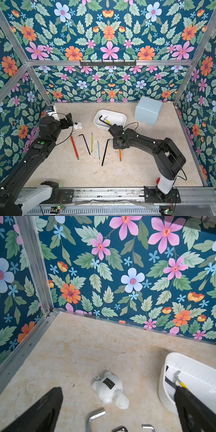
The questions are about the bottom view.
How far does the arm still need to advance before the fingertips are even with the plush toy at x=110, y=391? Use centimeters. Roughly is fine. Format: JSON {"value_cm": 14}
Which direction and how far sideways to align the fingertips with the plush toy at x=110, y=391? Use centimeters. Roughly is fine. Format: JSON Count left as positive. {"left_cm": 3}
